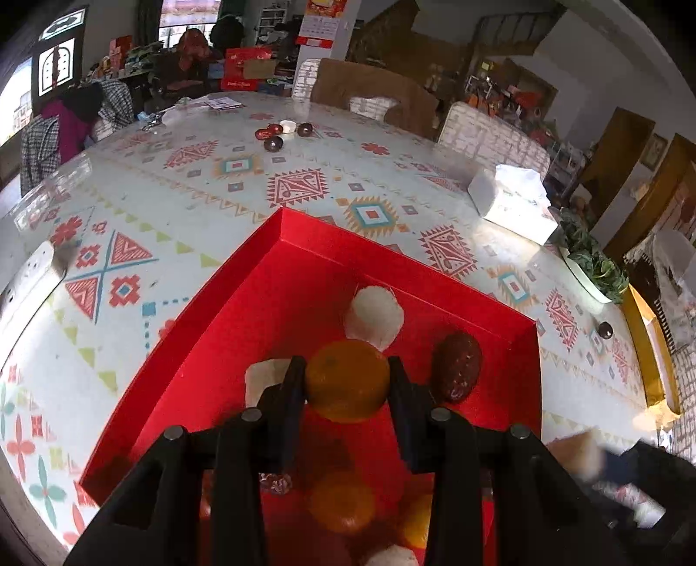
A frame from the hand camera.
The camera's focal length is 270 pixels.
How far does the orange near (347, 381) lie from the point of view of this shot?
~9.9 cm
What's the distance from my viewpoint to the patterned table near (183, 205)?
~22.8 cm
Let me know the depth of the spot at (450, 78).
~233.8 cm
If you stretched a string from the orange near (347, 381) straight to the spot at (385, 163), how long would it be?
~37.8 cm
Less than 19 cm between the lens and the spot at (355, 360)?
yes
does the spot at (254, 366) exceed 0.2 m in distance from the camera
no
